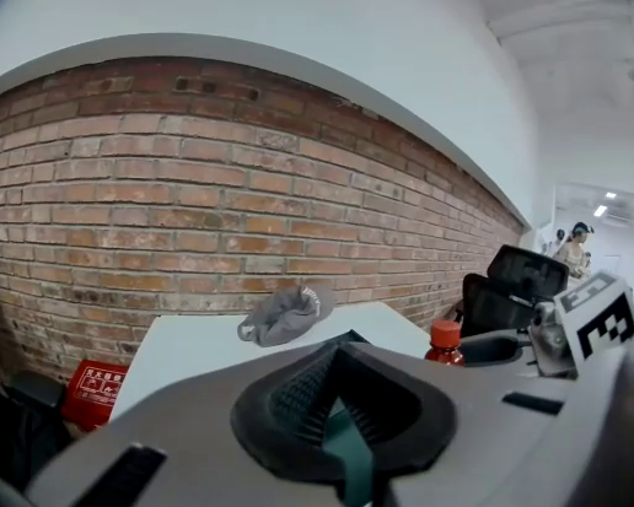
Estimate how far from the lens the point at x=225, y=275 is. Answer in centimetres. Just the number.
49.8
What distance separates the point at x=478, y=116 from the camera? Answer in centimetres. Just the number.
55.1
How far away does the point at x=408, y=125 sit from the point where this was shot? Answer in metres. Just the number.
0.505
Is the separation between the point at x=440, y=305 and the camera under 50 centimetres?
No
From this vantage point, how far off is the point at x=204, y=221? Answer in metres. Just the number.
0.445
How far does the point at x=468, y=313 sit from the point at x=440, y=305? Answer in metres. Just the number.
0.271
